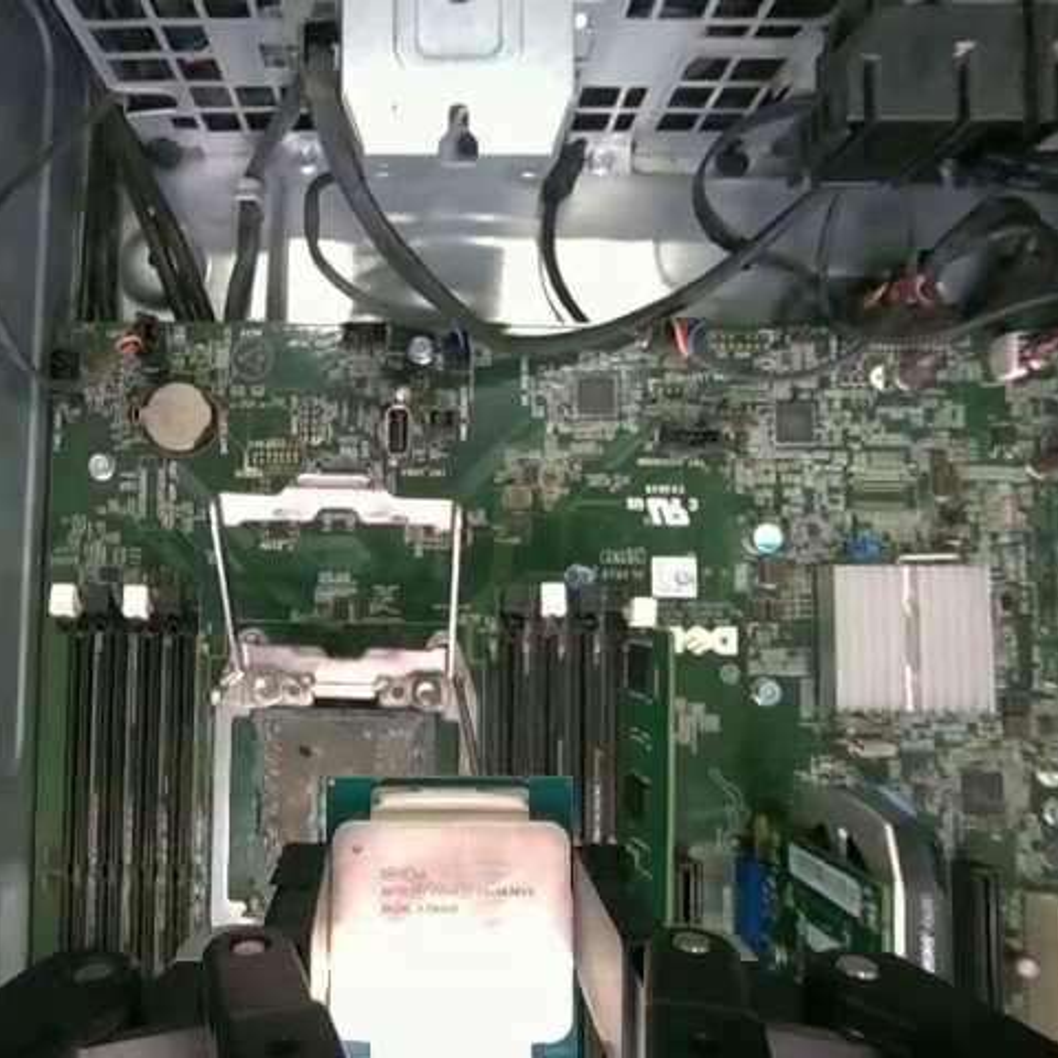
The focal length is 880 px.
range to the silver heatsink: 23.7 cm.
depth of the cpu cover: 25.5 cm.
width across the silver heatsink: 4.6 cm.
